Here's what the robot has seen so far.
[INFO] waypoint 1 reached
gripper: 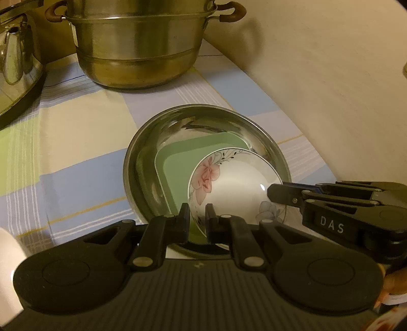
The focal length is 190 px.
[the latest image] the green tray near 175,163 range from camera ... 25.0 cm.
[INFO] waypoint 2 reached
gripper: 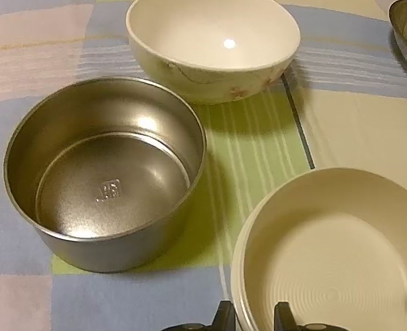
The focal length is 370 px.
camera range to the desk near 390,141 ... 27.5 cm.
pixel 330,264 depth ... 18.0 cm.
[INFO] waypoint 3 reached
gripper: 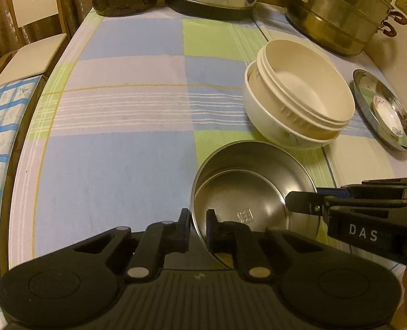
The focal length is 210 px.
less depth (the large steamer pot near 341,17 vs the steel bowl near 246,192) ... The steel bowl.
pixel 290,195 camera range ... 17.6 cm.
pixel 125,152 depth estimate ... 20.3 cm.
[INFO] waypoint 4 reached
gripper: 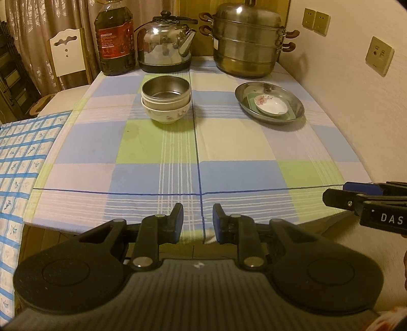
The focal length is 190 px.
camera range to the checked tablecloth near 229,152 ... 40.7 cm.
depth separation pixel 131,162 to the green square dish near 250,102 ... 15.9 cm.
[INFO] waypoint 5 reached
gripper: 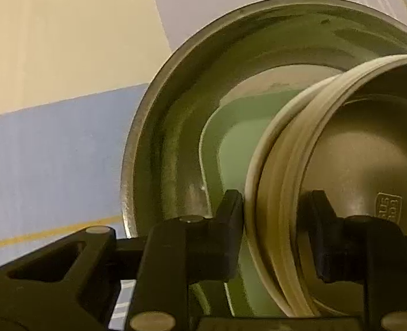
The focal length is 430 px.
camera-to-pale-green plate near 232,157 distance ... 23.0 cm.
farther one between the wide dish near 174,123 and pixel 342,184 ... The wide dish near 174,123.
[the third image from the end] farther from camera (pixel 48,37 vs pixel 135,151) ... Pixel 48,37.
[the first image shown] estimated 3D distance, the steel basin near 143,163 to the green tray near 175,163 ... 4.8 cm.
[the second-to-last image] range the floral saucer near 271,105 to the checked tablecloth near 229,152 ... 24.8 cm.
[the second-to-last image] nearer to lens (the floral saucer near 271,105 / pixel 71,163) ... Pixel 71,163.
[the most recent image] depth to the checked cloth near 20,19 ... 24.0 cm.
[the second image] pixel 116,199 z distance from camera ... 22.8 cm.
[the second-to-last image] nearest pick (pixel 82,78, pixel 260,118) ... Pixel 260,118.
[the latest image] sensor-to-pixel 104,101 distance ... 23.6 cm.
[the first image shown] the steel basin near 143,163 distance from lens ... 21.8 cm.
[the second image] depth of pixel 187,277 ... 20.3 cm.
